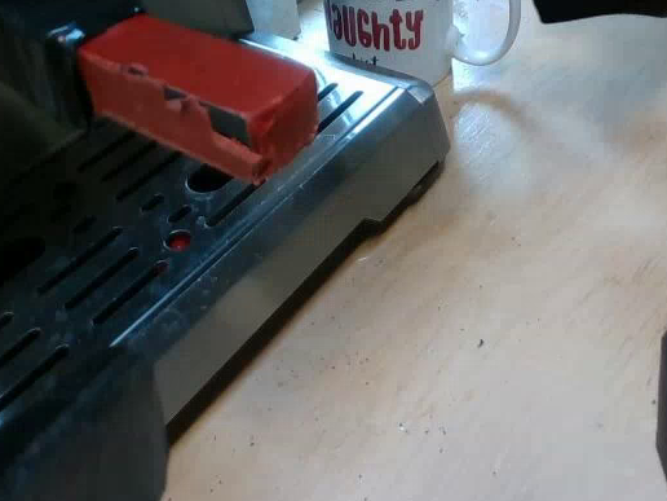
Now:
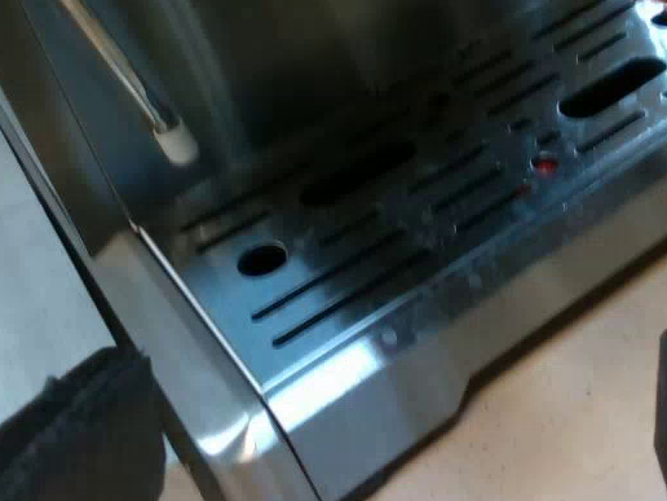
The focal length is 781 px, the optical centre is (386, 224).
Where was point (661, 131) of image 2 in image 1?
[278, 193]
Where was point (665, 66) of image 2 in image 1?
hidden
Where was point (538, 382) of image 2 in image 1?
[205, 448]
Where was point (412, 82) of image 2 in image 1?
[35, 173]
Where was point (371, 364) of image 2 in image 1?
hidden
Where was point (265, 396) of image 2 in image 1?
out of view
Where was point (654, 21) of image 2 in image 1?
hidden
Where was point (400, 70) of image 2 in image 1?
[18, 164]
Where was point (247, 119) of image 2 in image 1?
out of view
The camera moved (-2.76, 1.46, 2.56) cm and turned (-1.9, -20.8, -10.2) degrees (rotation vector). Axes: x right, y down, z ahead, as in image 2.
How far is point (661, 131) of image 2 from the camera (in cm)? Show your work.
Same point in image 1: (278, 193)
Lens distortion: small
With the camera's turn undone = (278, 193) rotated by (1.9, 20.8, 10.2) degrees = (574, 173)
Shift in x = 574 - 661 = -87 px
Pixels from centre = 574 - 386 = 188 px
Depth = (focal length * move right - pixels from centre * move ahead) / shift = (781 * (-2.76) - 188 * 2.56) / (-87) = (-2155.56 - 481.28) / (-87) = -2636.84 / (-87) = 30.3 cm
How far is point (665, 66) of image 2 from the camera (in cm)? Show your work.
Same point in image 1: hidden, so can't triangulate
Depth by eye ≈ 34.6 cm
